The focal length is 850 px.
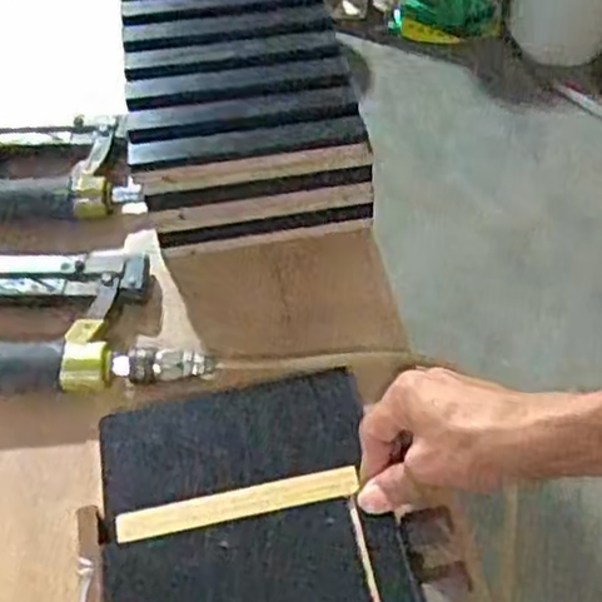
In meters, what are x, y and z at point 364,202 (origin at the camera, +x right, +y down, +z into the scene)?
(0.052, -0.082, 0.689)

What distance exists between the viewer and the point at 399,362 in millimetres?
621

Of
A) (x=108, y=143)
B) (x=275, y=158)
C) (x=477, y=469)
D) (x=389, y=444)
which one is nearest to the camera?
(x=477, y=469)

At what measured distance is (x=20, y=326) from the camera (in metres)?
0.650

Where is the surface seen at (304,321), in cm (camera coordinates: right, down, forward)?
(0.3, 1.5, 66.0)

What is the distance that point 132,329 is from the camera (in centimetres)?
66.6

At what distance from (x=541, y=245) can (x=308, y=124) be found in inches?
60.00

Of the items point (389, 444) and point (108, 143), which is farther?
point (108, 143)

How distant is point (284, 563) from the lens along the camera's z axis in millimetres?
519

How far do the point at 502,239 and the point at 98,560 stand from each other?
1.659 meters

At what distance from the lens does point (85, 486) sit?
57.3 cm

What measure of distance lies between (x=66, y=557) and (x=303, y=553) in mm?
151

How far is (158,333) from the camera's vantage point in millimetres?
654

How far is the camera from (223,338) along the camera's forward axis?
0.645 metres

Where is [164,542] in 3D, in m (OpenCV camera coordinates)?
(-0.081, 0.143, 0.517)

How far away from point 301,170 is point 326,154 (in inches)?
0.96

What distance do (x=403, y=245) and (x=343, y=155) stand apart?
1309mm

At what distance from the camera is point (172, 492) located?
0.560m

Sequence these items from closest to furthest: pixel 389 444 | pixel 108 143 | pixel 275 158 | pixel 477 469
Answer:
1. pixel 477 469
2. pixel 389 444
3. pixel 275 158
4. pixel 108 143

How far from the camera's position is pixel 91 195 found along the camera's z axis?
27.56 inches

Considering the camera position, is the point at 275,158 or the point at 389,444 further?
the point at 275,158

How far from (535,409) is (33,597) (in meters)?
0.324

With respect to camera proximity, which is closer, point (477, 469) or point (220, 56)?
point (477, 469)
